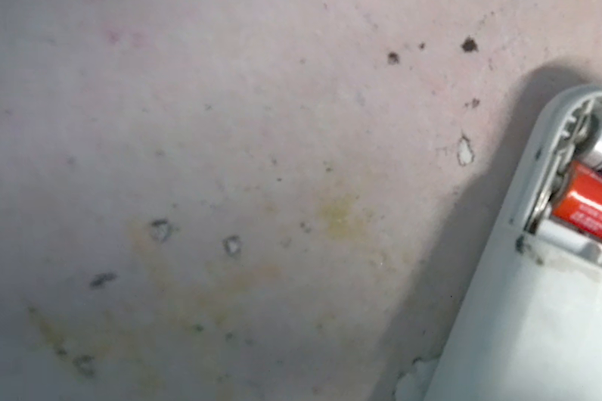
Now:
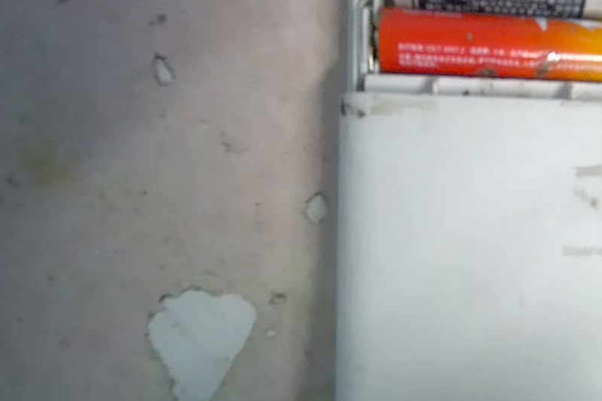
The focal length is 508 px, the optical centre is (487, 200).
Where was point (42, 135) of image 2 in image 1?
[344, 186]
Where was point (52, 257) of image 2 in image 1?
[325, 306]
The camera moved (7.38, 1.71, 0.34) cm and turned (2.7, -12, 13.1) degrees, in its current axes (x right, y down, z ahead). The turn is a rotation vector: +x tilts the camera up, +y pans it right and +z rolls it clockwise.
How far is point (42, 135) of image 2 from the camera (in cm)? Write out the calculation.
In image 1: (344, 186)
Lens distortion: small
Corrected for the turn = (344, 186) rotated by (-2.7, 12, -13.1) degrees = (456, 230)
Disparity in x = 456 - 42 = 414 px
Pixels from centre = 456 - 487 = -31 px
Depth = (focal length · move right - pixels from centre · move ahead) / disparity = (508 · 7.38 - (-31) · 0.34) / 414 = (3749.04 - (-10.54)) / 414 = 3759.58 / 414 = 9.1 cm
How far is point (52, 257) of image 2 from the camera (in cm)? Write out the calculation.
In image 1: (325, 306)
Lens distortion: small, but non-square pixels can throw off triangulation
Depth by eye ≈ 9.1 cm
